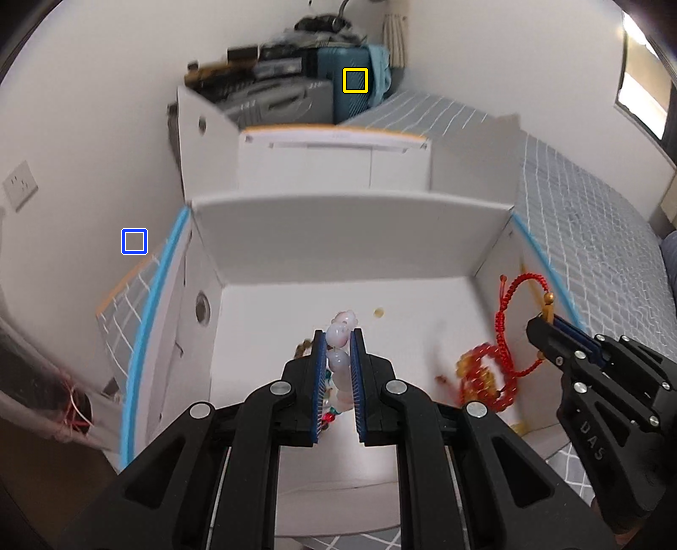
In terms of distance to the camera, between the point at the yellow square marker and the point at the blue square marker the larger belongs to the point at the yellow square marker.
